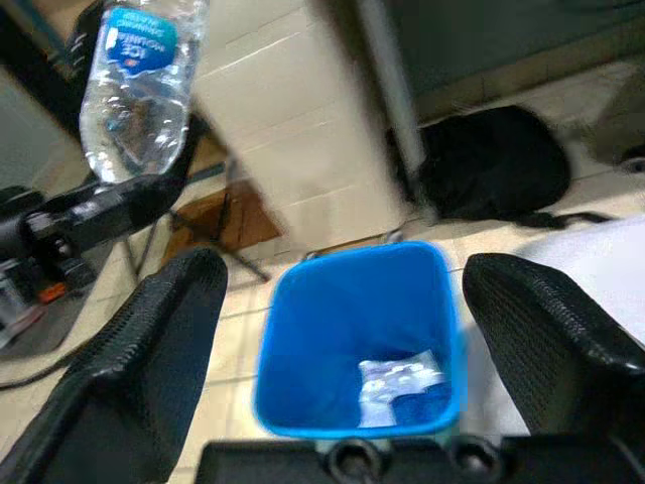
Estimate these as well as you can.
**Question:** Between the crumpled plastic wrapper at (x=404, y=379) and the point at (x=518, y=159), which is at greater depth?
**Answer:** point at (x=518, y=159)

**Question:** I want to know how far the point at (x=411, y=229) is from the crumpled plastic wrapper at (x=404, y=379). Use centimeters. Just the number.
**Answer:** 41.2

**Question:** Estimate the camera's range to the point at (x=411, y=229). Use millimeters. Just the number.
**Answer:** 1050

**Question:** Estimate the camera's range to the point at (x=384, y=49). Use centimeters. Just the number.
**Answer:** 72.4

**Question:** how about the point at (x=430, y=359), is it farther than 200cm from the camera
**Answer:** no

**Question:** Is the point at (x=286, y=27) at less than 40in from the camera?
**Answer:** yes

